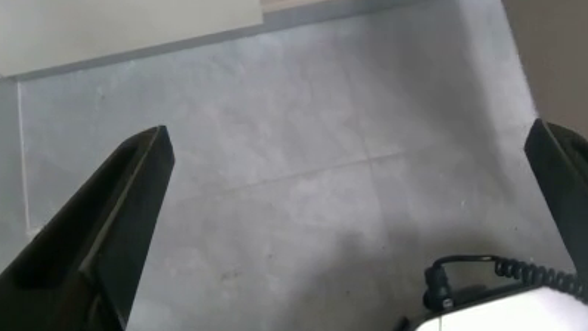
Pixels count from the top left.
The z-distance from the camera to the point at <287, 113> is 83 cm.
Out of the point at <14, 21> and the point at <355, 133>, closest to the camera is the point at <14, 21>.
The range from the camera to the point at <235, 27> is 75 cm.
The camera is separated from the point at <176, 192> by 79 cm.
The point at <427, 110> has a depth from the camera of 82 cm.
